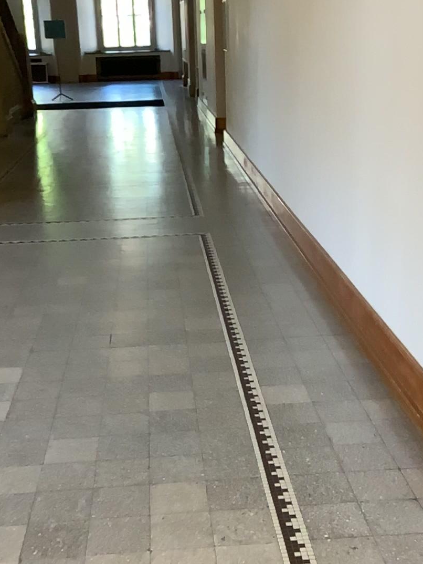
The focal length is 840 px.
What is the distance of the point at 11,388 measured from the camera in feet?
12.5

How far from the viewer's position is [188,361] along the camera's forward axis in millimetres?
4071

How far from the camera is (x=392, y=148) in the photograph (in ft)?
12.0

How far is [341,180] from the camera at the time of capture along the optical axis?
459cm

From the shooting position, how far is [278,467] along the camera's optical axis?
305 centimetres

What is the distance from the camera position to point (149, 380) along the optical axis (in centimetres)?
385

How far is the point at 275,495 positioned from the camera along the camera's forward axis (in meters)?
2.86

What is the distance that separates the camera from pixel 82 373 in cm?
395

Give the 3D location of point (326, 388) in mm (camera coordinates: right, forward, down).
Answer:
(511, 3730, 477)

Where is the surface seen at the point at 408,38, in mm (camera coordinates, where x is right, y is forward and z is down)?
(779, 3373, -960)

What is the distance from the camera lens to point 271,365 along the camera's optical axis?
4.01m

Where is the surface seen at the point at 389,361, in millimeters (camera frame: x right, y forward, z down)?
(782, 3691, 350)
